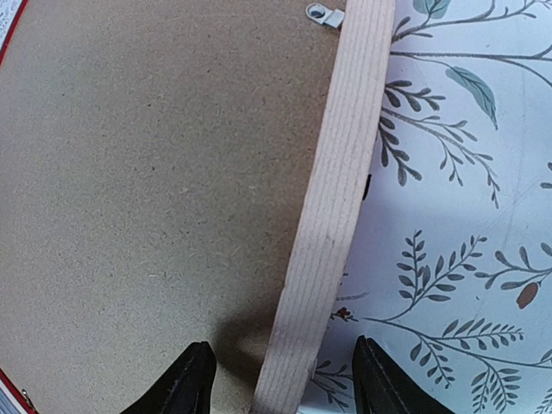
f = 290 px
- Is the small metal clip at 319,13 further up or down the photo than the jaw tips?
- up
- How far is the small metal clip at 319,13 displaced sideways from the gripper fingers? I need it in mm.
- right 15 millimeters
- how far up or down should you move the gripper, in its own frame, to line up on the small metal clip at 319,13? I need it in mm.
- up 114 millimeters
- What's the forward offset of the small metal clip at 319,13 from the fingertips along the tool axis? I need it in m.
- 0.058 meters
